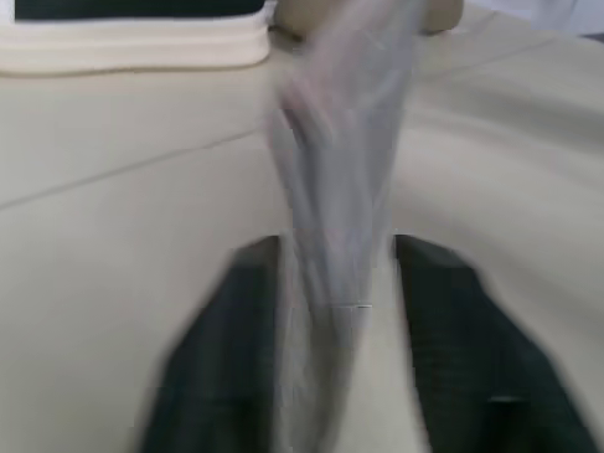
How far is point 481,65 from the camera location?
18.08 inches

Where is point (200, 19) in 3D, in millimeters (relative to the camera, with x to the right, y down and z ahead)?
(-75, -152, 351)

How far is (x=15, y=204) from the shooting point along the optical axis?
222 mm

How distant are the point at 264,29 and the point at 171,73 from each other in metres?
0.086

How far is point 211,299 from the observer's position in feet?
0.257

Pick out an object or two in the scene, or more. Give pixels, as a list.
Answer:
- blurred pouch (341, 158)

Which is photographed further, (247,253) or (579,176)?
(579,176)

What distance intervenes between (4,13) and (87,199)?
17.7 cm

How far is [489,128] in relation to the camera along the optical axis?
34.1cm

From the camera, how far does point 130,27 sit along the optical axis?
337 mm

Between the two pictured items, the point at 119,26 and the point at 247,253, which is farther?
the point at 119,26

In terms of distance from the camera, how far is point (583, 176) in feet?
0.990

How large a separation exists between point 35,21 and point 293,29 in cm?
19.3

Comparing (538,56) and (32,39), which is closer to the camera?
(32,39)

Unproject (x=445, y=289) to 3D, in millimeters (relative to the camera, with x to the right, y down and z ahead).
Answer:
(23, 10, 79)

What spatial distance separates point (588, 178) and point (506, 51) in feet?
0.843

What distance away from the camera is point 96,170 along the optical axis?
0.827ft

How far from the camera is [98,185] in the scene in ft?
0.792
